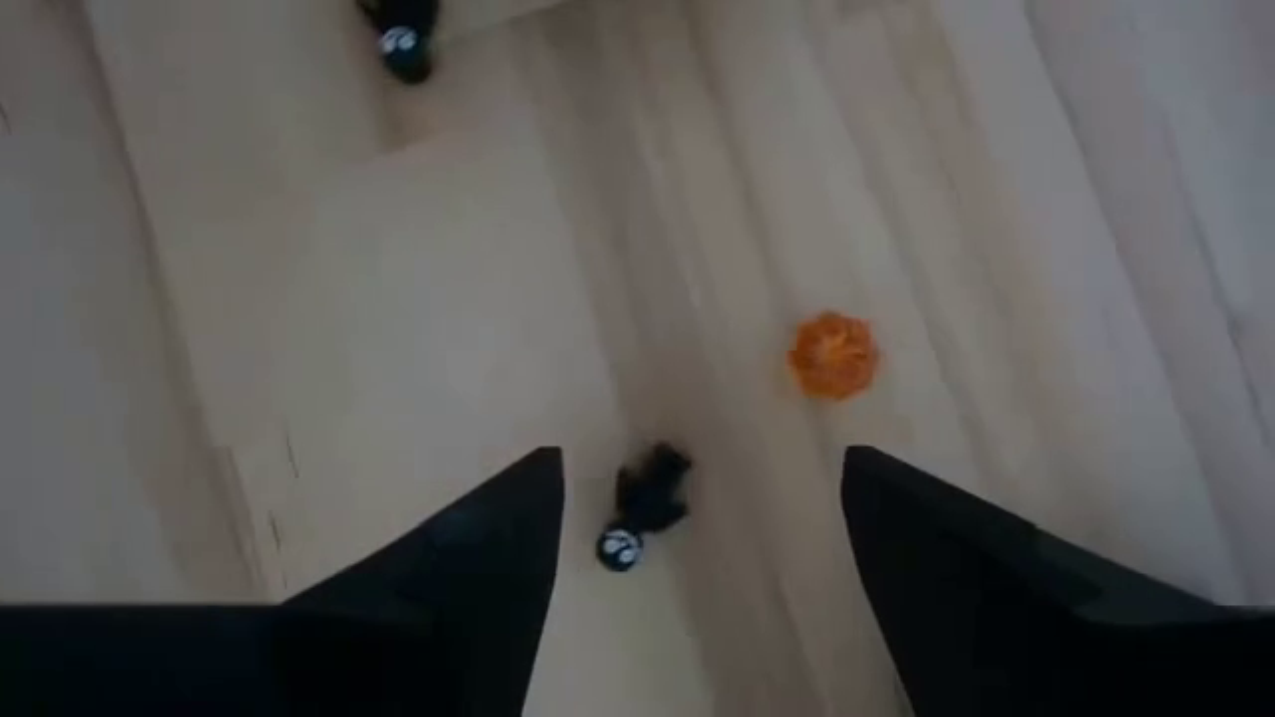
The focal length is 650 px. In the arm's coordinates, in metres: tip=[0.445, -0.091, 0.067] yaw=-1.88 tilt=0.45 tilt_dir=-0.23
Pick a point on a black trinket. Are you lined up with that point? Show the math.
Black trinket: at (642, 512)
Spot straight below the gripper: (693, 451)
Gap right in the picture ≈ -0.013 m
Gap up in the picture ≈ -0.015 m
Picture right, in the arm's axes = (cos(yaw), sin(yaw)) = (cos(-1.88), sin(-1.88)) = (-0.304, -0.953)
Picture up, in the arm's axes = (-sin(yaw), cos(yaw)) = (0.953, -0.304)
Move = gap right * picture right + gap up * picture up = -0.013 * (-0.304, -0.953) + (-0.015) * (0.953, -0.304) = (-0.010, 0.017) m
Target = tip + move = (0.445, -0.091) + (-0.010, 0.017) = (0.435, -0.074) m
Length of the move = sqrt((-0.010)^2 + 0.017^2) = 0.01972 m
Lined up (within 0.02 m)? 0.01972 < 0.02, so yes
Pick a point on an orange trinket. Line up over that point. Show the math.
Orange trinket: at (833, 357)
Spot straight below the gripper: (693, 451)
Gap right in the picture ≈ 0.037 m
Gap up in the picture ≈ 0.025 m
Picture right, in the arm's axes = (cos(yaw), sin(yaw)) = (cos(-1.88), sin(-1.88)) = (-0.304, -0.953)
Picture up, in the arm's axes = (-sin(yaw), cos(yaw)) = (0.953, -0.304)
Move = gap right * picture right + gap up * picture up = 0.037 * (-0.304, -0.953) + 0.025 * (0.953, -0.304) = (0.013, -0.043) m
Target = tip + move = (0.445, -0.091) + (0.013, -0.043) = (0.458, -0.134) m
Length of the move = sqrt(0.013^2 + (-0.043)^2) = 0.045 m
Lined up to begin with (within 0.02 m)? 0.045 >= 0.02, so no
